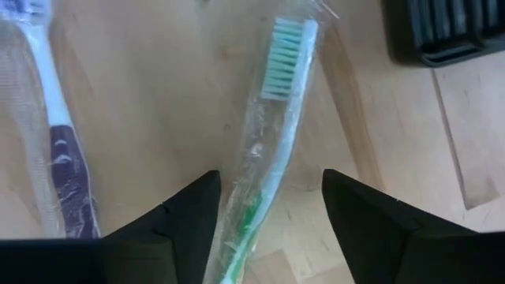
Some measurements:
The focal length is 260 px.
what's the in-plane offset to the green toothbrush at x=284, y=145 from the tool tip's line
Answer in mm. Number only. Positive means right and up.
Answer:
2, 18
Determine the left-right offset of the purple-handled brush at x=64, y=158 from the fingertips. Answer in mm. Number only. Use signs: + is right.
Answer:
-85
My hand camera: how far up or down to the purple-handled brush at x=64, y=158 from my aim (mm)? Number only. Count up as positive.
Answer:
13
